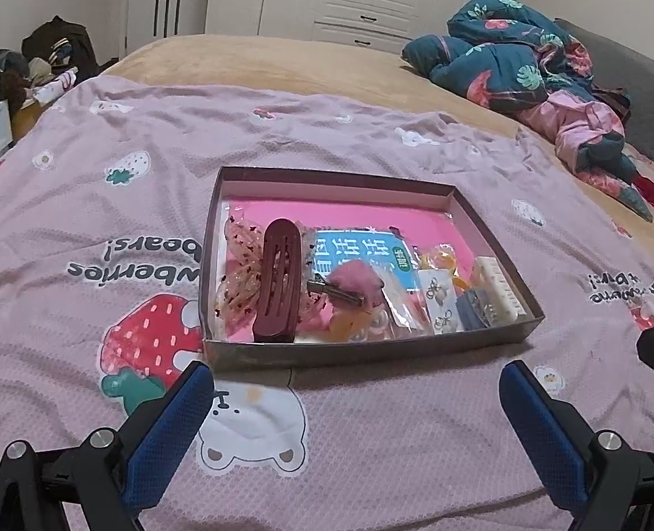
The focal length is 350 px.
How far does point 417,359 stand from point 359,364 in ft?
0.165

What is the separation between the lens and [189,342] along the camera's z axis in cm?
25.2

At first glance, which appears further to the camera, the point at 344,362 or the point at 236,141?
the point at 236,141

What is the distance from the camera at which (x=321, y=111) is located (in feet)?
2.011

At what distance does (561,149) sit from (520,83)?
322mm

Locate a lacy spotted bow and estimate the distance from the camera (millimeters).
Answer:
(241,270), 276 millimeters

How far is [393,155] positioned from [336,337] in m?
0.353

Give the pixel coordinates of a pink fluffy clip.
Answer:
(355, 279)

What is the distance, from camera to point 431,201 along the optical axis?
44.8cm

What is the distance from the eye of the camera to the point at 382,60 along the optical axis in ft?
4.446

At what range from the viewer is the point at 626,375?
0.276 metres

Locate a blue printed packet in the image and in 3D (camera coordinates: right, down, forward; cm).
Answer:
(360,249), at (3.5, -1.7, 36.0)

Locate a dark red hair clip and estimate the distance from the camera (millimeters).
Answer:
(278, 282), 274 millimeters

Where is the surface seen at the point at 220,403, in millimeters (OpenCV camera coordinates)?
(-73, 92, 216)

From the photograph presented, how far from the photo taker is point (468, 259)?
1.288 feet

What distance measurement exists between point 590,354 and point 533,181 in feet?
1.284

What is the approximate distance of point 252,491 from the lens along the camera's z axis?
17.7cm

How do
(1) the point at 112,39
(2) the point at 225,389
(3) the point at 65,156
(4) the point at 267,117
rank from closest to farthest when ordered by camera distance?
1. (2) the point at 225,389
2. (3) the point at 65,156
3. (4) the point at 267,117
4. (1) the point at 112,39

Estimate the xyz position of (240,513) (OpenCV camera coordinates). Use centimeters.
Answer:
(-5.4, 14.4, 16.4)

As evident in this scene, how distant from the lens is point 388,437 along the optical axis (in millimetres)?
219

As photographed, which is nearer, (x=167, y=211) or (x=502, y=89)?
(x=167, y=211)

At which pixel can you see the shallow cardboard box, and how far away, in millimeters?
[343, 349], 238 millimeters

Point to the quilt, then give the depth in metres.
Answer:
(384, 477), 0.198 metres
